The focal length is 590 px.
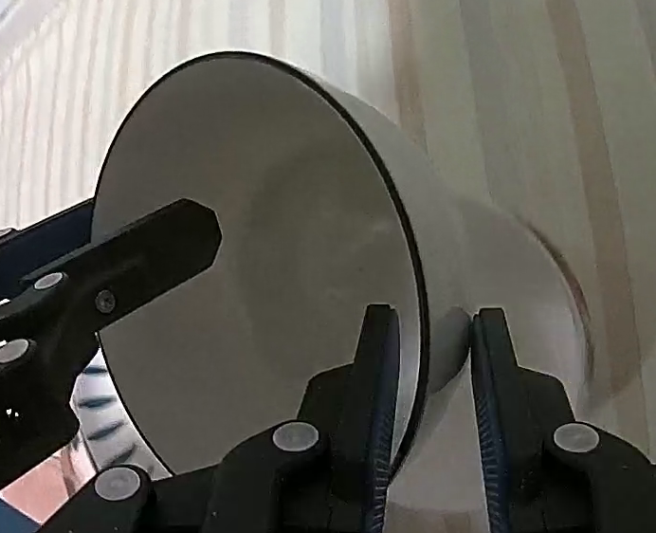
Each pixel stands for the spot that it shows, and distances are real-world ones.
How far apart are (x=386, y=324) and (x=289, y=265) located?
2.98 inches

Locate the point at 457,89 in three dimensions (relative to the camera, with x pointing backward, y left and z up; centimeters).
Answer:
(-25.2, -5.8, 8.0)

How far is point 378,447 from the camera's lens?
8.3cm

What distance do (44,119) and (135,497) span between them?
1.883ft

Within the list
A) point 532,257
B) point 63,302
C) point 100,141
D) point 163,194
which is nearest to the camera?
point 63,302

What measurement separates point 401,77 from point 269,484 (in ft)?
0.77

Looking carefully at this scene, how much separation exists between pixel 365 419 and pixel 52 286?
0.246ft

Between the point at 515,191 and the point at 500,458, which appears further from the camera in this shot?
the point at 515,191

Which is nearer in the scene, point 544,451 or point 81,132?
point 544,451

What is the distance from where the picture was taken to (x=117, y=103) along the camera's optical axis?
446 millimetres

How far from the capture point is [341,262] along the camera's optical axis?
0.573ft

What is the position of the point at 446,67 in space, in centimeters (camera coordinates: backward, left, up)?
(-25.6, -5.4, 9.2)

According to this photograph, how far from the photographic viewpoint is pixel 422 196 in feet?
0.37

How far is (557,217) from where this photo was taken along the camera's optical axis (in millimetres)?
223

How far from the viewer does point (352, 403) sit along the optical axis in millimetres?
91

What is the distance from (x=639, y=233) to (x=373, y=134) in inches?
5.56

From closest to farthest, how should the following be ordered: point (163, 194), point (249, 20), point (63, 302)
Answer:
point (63, 302)
point (163, 194)
point (249, 20)

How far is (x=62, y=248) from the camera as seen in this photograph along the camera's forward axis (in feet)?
0.54

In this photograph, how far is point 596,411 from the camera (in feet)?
0.69

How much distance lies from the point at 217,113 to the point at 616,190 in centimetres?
15.3

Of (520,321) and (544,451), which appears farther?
(520,321)

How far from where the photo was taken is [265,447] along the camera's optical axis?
8.1cm

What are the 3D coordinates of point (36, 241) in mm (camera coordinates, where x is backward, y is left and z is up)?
(-164, 90, 4)
